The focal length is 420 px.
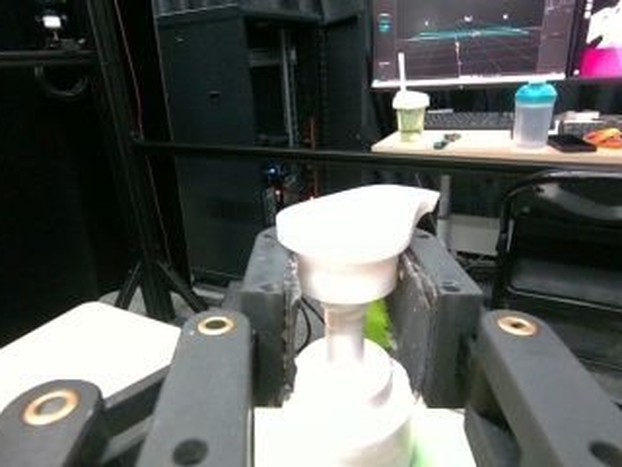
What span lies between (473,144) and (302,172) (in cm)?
115.0

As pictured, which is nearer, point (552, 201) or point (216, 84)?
point (552, 201)

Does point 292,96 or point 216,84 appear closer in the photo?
point 216,84

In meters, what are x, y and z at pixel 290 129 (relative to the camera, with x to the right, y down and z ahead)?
(-0.103, -0.522, 2.122)

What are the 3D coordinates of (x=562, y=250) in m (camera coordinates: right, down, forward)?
(0.675, 0.045, 1.136)

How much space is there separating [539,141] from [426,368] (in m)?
1.125

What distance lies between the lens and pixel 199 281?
191.8 centimetres

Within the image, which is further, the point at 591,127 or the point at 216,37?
the point at 216,37

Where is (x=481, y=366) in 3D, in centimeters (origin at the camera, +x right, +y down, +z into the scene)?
(2.9, 2.2, 7.1)

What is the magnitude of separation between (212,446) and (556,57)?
1.514 meters

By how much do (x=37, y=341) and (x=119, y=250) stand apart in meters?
1.163

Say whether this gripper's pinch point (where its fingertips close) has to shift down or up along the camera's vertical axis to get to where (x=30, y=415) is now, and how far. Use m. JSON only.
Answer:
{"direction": "down", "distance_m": 0.017}

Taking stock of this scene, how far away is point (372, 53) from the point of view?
146.1 cm

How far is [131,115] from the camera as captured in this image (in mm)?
1430

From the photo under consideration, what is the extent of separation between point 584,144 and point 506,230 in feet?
0.855

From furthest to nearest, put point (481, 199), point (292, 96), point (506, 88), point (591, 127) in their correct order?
1. point (292, 96)
2. point (481, 199)
3. point (506, 88)
4. point (591, 127)

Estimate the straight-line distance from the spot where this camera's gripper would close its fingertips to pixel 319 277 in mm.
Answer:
26

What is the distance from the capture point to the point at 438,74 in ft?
4.581

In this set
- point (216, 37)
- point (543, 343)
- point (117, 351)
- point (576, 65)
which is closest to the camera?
point (543, 343)

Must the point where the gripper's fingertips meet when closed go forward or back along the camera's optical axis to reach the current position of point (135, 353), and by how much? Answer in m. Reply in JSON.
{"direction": "forward", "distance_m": 0.462}

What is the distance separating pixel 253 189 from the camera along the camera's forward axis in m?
1.650

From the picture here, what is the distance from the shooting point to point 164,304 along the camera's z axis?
1.696 m

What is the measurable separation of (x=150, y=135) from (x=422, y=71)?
0.964 m

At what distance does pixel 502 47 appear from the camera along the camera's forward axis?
1298 mm

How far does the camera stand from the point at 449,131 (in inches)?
51.78

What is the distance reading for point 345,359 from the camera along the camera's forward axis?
91 millimetres

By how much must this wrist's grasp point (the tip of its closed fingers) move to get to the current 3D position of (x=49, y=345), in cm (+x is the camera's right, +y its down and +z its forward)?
(-38.6, 15.5, 49.0)
